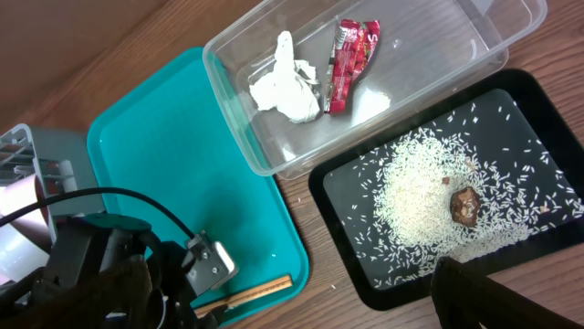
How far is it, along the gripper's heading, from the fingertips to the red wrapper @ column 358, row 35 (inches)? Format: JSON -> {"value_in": 13.5}
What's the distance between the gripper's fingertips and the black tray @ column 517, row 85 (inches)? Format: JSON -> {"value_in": 14.6}
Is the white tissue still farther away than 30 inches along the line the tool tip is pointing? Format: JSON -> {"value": false}
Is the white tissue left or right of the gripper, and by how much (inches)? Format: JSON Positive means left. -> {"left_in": 0.6}
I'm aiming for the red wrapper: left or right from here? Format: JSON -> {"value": "right"}
